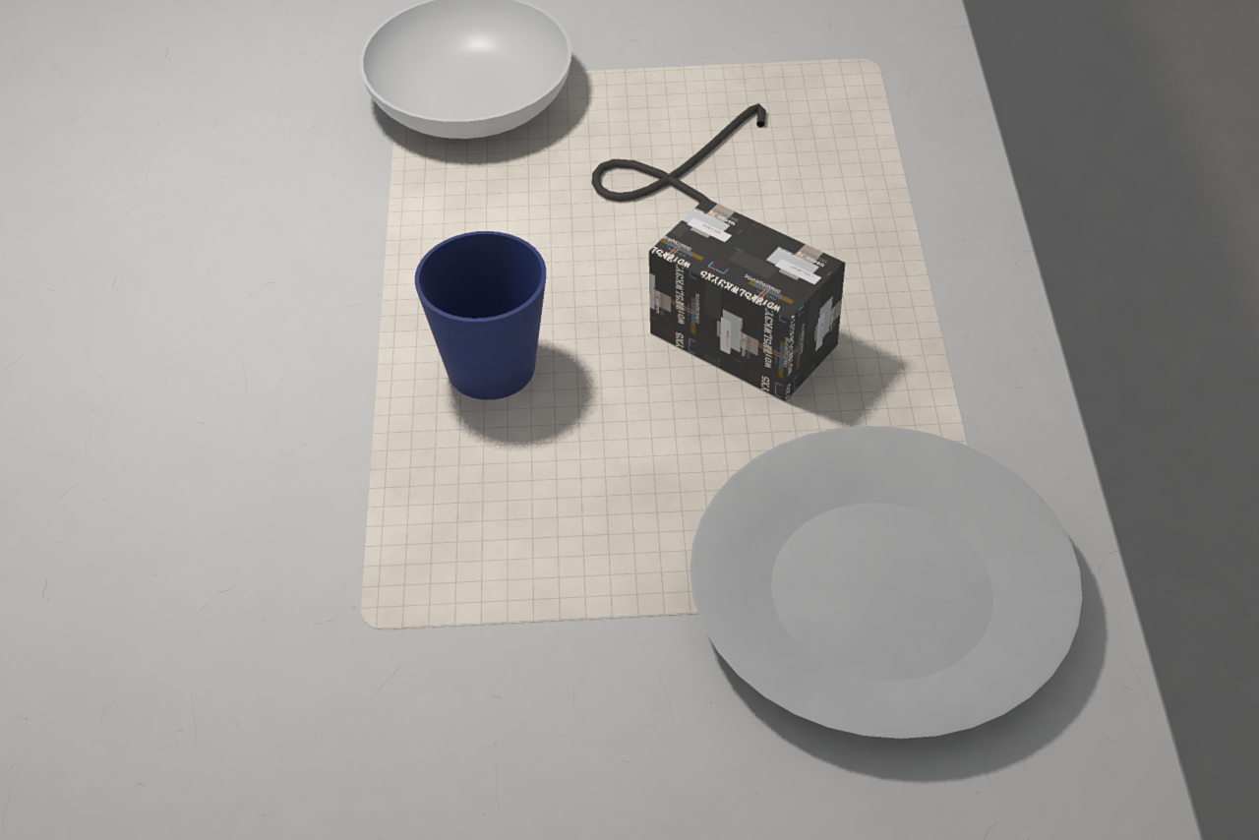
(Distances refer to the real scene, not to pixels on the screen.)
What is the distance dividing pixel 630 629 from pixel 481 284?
28.1cm

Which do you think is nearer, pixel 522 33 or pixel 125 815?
pixel 125 815

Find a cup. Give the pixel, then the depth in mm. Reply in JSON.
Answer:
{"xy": [482, 291], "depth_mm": 1221}

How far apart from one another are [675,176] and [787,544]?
0.365 metres

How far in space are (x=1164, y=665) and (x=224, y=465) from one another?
1043 mm

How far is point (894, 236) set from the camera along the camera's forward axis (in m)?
1.312

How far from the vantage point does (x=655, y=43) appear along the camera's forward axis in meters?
1.479

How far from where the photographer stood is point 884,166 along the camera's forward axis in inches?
53.78

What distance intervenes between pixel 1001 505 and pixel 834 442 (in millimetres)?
115

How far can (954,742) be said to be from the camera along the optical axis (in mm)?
1021

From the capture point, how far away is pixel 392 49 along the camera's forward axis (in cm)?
143.9

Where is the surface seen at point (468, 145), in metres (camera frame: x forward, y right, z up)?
(1.394, -0.127, 0.218)

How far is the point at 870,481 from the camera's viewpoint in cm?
114.2

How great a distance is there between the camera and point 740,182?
4.452 ft

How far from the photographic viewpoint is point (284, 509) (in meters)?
1.149

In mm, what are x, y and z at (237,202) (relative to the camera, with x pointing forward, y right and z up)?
(1355, -302, 168)

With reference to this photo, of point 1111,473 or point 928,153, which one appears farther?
point 1111,473

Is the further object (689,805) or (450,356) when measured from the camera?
(450,356)
